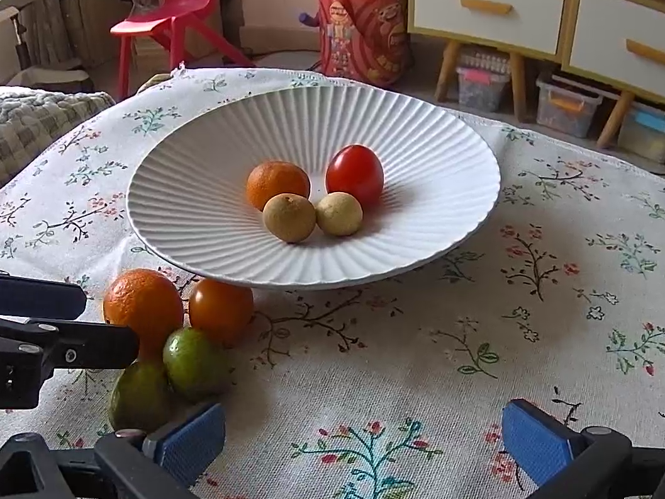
In the frame, the white ribbed plate near column 190, row 210 relative to the glossy red tomato near column 354, row 170 is on the left.
If the glossy red tomato near column 354, row 170 were picked up and set down at the woven cloth near column 609, row 295, it would have traveled across the image to the right.
If the woven cloth near column 609, row 295 were picked up and set down at the orange fruit near column 145, row 301, it would have traveled across the image to the left.
In image terms, the vertical direction the glossy red tomato near column 354, row 170 must move to reach the woven cloth near column 609, row 295 is down.
In image terms, the vertical direction the glossy red tomato near column 354, row 170 must move to reach the orange fruit near column 145, row 301 is down.
Considering only the image's vertical axis, the way the orange fruit near column 145, row 301 lies from the white ribbed plate near column 190, row 210 is down.
